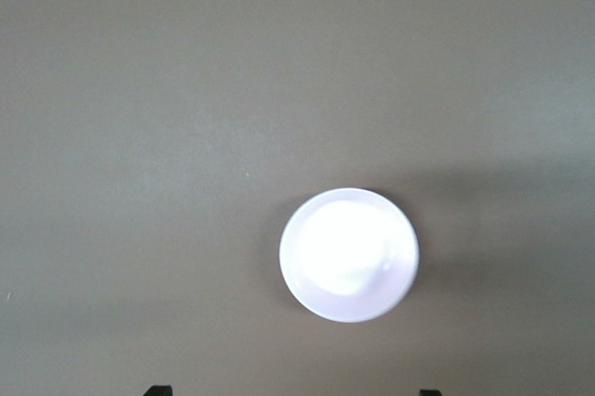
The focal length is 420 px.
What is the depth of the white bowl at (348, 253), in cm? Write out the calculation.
Real span ≈ 12.4 cm
Opposite edges: (279, 254), (418, 254)
Apparent span = 418 - 279 = 139 px
Depth = focal length · real span / apparent span = 420 · 12.4 / 139 = 37.5 cm
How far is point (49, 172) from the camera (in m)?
0.395
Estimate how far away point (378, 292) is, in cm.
38.3
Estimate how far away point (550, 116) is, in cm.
36.6
